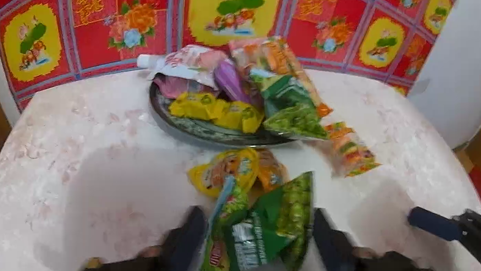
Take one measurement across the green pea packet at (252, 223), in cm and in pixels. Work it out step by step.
Physical size ≈ 5.2 cm
Edge pixels: (212, 222), (312, 225)
Size in pixels = √((312 - 212)² + (225 - 222)²) = 100 px
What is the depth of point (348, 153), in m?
0.167
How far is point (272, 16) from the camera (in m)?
0.240
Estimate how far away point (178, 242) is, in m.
0.082
